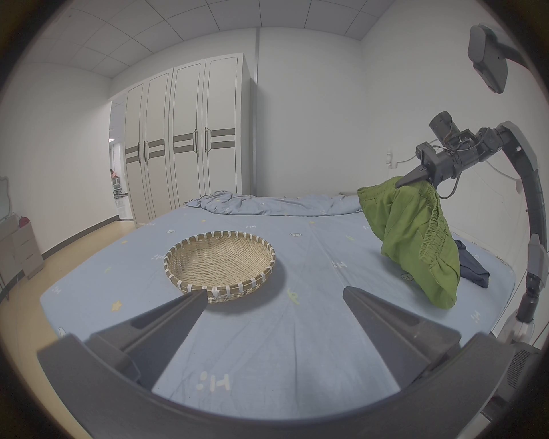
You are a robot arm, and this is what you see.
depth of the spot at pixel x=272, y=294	1.1 feet.
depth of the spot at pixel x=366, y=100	4.8 feet.
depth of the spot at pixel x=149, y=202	4.7 feet.
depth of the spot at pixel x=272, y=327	0.8 feet.
